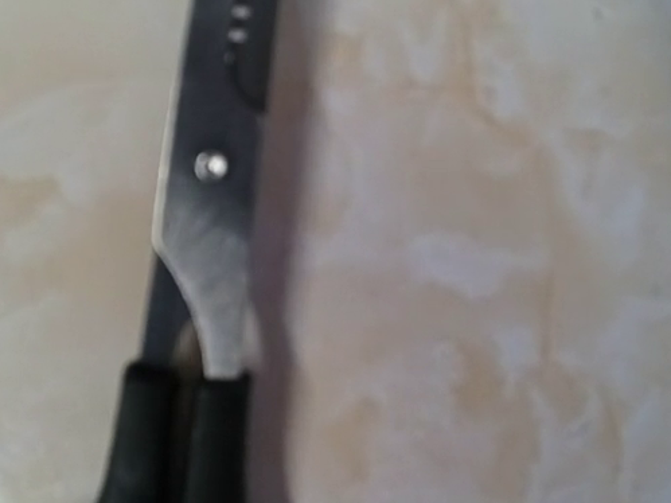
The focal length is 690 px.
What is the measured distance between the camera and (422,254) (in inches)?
3.46

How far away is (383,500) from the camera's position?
91 millimetres

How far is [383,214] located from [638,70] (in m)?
0.04

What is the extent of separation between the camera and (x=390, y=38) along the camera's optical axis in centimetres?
8.5

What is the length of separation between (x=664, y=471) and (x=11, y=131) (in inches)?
4.05

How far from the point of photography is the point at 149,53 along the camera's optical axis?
0.275 feet

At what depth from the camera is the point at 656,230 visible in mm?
89

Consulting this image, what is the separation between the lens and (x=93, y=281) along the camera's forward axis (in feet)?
0.28

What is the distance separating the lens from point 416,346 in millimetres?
89

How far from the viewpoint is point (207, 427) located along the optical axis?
0.271 ft

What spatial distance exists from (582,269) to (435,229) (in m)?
0.02

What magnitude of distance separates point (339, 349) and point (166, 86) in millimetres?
40

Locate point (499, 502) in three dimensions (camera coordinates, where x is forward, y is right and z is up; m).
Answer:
(0.091, 0.023, -0.035)

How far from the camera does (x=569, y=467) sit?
91 millimetres

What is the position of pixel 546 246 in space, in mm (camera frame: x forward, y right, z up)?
(89, 28, 1)

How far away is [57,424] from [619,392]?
0.08 meters

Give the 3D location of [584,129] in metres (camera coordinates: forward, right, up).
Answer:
(0.087, 0.033, 0.016)
